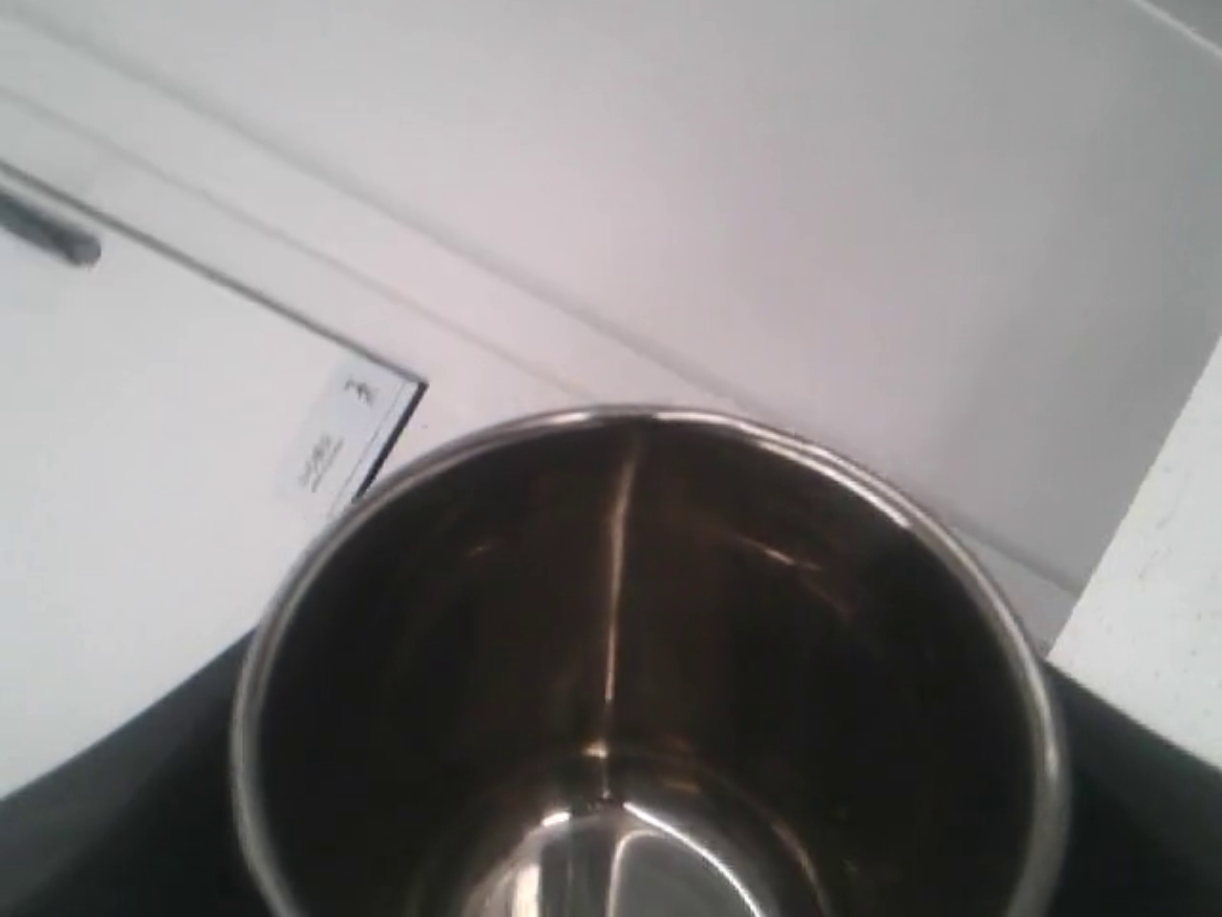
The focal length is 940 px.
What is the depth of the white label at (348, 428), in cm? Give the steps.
Physical size: about 14.2 cm
Opposite edges: (300, 507), (386, 367)
Size in the image = sqrt((386 - 300)^2 + (507 - 367)^2) = 164 px
Distance = focal length * physical size / size in the image = 940 * 14.2 / 164 = 81.4 cm
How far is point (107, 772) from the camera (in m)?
0.079
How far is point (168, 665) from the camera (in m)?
0.808
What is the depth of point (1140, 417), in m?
0.953
